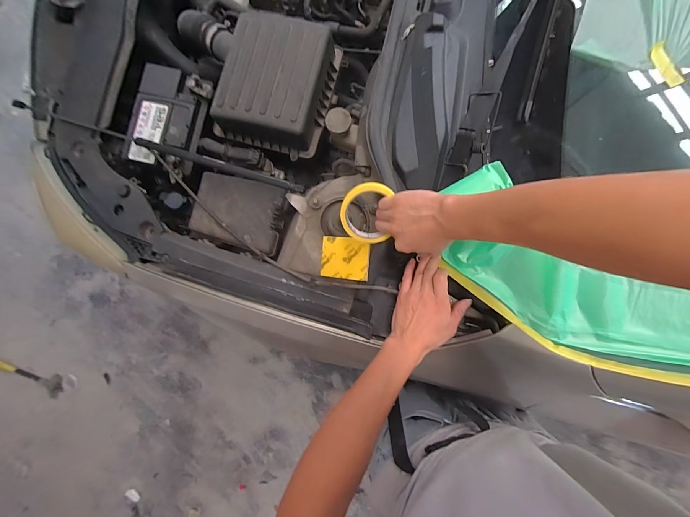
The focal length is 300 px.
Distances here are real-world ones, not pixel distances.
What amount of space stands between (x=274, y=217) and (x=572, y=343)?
1.921 ft

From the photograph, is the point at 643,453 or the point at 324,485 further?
the point at 643,453

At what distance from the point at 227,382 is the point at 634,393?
1363 millimetres

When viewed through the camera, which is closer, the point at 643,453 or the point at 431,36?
the point at 431,36

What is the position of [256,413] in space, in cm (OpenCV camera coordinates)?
(-39.8, 70.1, 134.7)

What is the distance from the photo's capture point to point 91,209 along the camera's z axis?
677 millimetres

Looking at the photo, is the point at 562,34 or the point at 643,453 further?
the point at 643,453

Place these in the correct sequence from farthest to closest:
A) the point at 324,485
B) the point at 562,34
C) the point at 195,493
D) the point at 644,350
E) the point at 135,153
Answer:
the point at 195,493
the point at 135,153
the point at 562,34
the point at 644,350
the point at 324,485

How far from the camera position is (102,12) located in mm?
805

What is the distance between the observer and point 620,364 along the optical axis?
421 millimetres

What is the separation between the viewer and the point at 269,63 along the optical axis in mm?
627

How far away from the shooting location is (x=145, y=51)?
2.539ft

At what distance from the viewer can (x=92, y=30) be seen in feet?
2.635

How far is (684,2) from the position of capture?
41.1 centimetres

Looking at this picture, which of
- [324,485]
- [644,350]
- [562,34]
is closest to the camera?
[324,485]

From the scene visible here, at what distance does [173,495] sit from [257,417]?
46.6 centimetres

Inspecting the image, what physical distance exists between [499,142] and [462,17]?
0.257 meters

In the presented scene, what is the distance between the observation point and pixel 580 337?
0.445 metres

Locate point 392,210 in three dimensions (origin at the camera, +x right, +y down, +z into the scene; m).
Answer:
(0.071, -0.072, 0.447)

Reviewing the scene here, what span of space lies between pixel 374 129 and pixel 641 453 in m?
1.902

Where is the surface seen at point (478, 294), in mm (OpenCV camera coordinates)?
(219, 59, 488)

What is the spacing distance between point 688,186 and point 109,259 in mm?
848

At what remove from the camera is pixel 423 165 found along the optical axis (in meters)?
0.527
